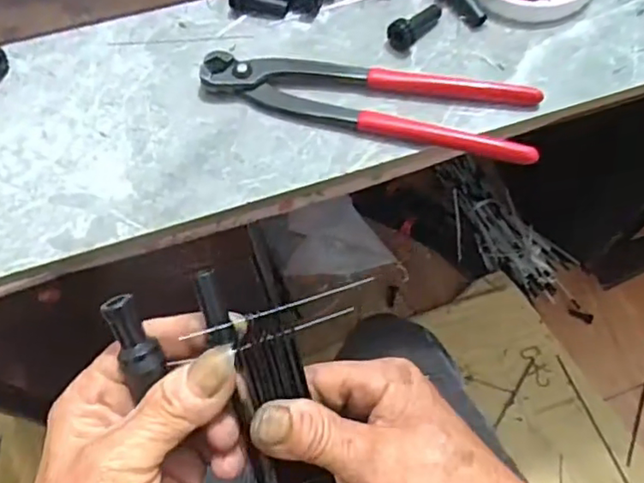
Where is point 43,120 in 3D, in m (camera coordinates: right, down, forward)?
(-0.173, -0.075, 0.367)

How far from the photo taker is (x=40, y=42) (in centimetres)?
39.5

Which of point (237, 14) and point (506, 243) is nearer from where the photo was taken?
point (237, 14)

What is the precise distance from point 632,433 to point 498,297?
310 mm

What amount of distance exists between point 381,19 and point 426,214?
83.0 centimetres

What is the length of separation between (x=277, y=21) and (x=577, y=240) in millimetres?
818

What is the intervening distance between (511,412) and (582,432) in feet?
0.389

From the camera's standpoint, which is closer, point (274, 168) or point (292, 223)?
point (274, 168)

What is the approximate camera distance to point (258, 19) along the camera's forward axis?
1.304 ft

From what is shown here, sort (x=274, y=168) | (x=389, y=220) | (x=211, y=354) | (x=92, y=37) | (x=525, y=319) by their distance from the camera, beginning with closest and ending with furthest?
(x=211, y=354) < (x=274, y=168) < (x=92, y=37) < (x=525, y=319) < (x=389, y=220)

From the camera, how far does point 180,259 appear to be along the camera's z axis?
0.479 meters

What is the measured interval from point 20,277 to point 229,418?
159mm

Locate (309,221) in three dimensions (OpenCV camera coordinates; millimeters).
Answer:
(-23, -37, 1100)

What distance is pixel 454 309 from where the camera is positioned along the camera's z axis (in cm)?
111.6

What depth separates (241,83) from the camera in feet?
1.175

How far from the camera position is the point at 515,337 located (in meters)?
1.073

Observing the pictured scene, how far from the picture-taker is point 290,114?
0.360 m

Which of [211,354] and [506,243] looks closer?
[211,354]

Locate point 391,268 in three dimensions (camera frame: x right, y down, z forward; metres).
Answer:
(0.134, 0.052, 1.143)

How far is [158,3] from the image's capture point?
15.81 inches

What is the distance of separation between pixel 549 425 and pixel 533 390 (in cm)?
6.1

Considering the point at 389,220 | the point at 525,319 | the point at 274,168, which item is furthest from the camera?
the point at 389,220

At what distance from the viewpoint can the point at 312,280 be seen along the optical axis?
1148mm
